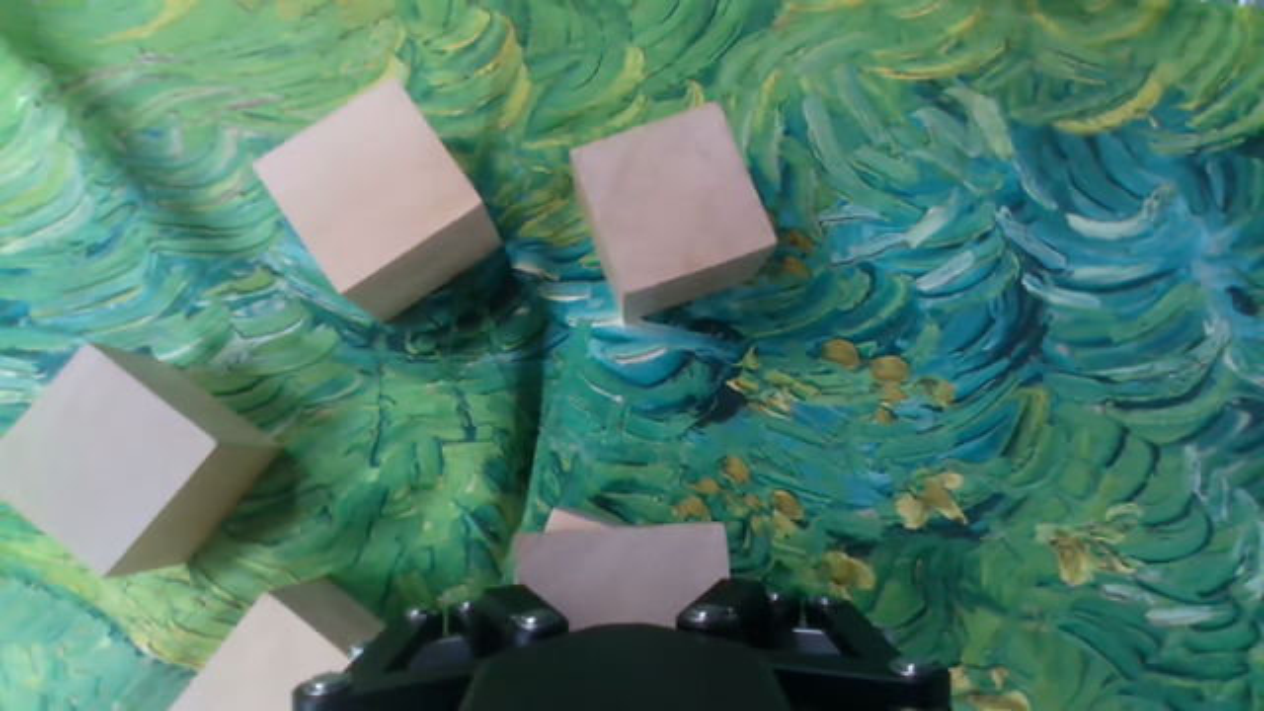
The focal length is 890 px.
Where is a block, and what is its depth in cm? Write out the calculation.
Pixel: (133, 461)
Edge pixels: (43, 394), (214, 531)
Apparent size = √((214 - 43)² + (531 - 394)²) = 219 px
Real size ≈ 7.9 cm
Depth = focal length × real size / apparent size = 890 × 7.9 / 219 = 32.1 cm
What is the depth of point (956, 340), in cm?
37.5
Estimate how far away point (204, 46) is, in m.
0.386
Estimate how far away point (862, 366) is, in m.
0.372
